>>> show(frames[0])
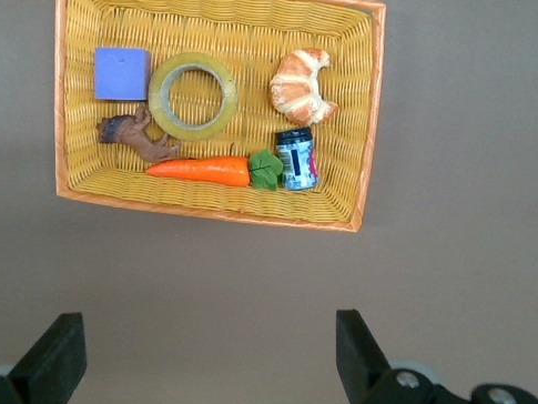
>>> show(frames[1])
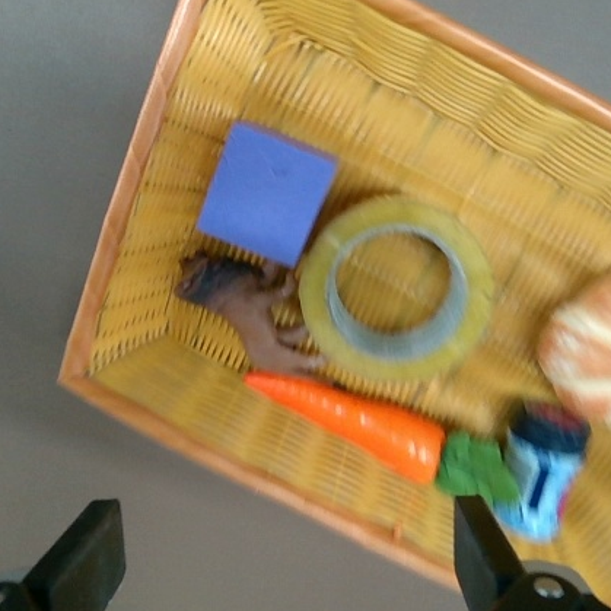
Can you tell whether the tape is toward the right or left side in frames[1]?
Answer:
right
